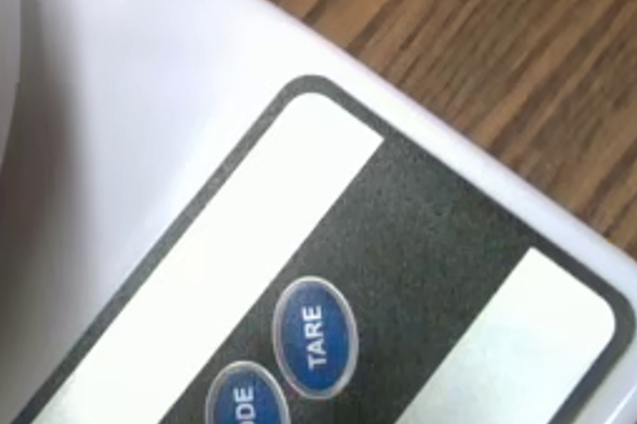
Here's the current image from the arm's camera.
What's your best estimate of how long the TARE button at <314, 322> is? Use metres. Format: JSON Answer: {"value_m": 0.015}
Let's figure out how wide the TARE button at <314, 322> is. Use metres. Format: JSON Answer: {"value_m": 0.011}
distance from camera to the TARE button at <314, 322>? Use metres. Format: JSON Answer: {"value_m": 0.108}
